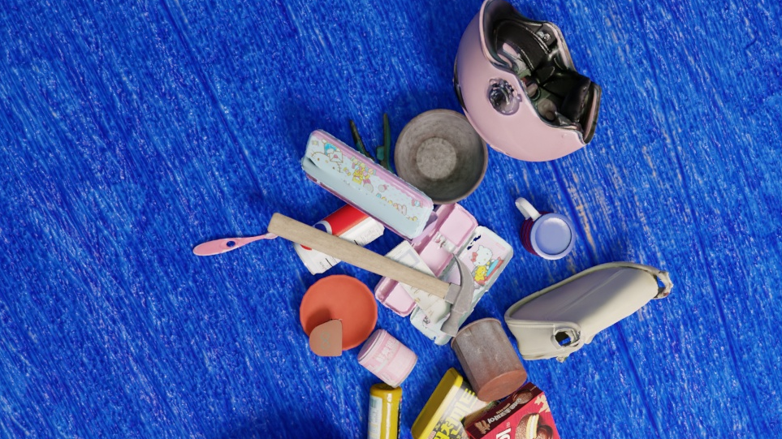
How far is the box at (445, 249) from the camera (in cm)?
120.5
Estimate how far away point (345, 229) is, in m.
1.128
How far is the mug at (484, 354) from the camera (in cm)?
120.1
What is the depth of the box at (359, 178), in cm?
110.8
